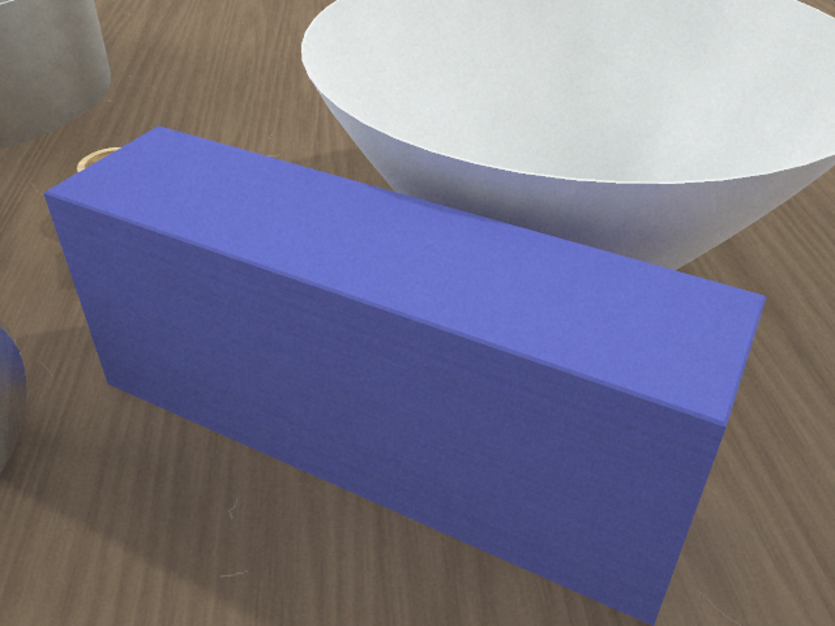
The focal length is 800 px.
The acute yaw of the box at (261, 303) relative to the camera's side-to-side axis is 28°.
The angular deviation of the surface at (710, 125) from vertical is 34°.
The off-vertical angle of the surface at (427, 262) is 90°.
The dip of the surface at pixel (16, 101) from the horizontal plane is 89°.
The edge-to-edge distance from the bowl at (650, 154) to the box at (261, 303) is 1.1 cm.
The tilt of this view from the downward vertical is 51°.
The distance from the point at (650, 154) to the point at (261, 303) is 24.8 cm.
